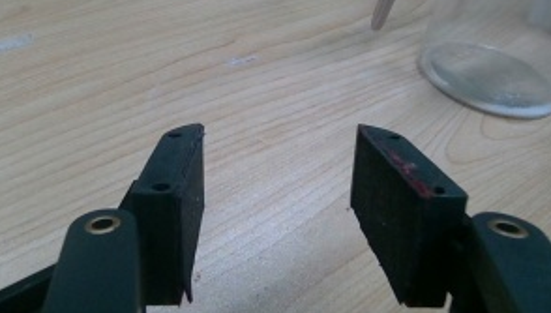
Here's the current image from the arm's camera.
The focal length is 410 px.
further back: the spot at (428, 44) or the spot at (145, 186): The spot at (428, 44)
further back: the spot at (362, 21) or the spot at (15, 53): The spot at (362, 21)
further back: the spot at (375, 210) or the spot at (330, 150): The spot at (330, 150)
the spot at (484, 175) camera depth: 0.184 metres
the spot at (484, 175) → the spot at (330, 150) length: 0.067 metres
